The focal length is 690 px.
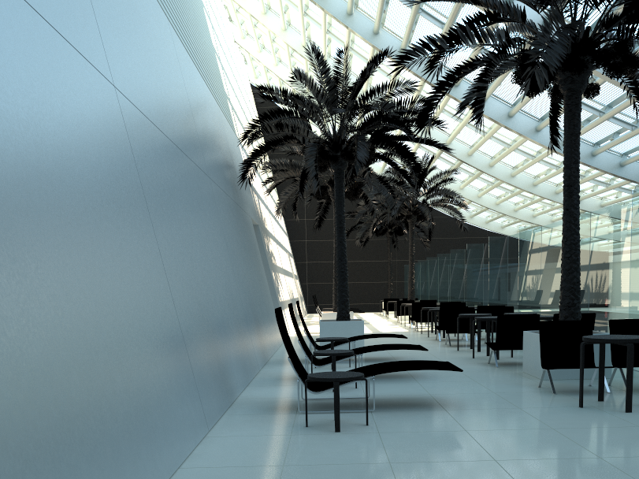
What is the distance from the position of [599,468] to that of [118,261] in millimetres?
3839

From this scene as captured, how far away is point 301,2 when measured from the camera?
963 inches

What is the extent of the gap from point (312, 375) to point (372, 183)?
15.2m

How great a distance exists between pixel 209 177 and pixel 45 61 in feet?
22.4

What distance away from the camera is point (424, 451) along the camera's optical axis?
5.43 m

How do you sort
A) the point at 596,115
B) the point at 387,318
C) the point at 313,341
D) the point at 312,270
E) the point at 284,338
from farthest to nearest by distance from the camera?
the point at 312,270 → the point at 387,318 → the point at 596,115 → the point at 313,341 → the point at 284,338

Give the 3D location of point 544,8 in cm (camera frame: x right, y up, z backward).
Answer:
(305, 306, -997)

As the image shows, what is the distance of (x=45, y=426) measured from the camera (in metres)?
3.14

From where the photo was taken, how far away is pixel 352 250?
40.6 meters

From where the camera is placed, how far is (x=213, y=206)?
1130cm

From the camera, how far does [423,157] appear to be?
97.0 ft

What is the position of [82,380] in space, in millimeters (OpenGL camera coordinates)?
(-1310, -773, -3755)

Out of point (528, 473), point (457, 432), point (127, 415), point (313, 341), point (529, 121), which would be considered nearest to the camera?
point (127, 415)

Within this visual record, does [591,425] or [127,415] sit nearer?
[127,415]

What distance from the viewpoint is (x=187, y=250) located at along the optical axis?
26.1 ft

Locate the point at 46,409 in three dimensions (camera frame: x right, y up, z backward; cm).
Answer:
(-130, -80, -322)

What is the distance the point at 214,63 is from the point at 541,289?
10259 mm

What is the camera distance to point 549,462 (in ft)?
16.3

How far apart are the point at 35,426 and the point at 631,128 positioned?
62.5 feet

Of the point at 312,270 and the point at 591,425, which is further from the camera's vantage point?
the point at 312,270

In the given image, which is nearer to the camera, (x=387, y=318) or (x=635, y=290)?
(x=635, y=290)

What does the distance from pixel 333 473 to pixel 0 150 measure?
2.95 metres

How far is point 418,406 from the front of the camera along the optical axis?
756 centimetres
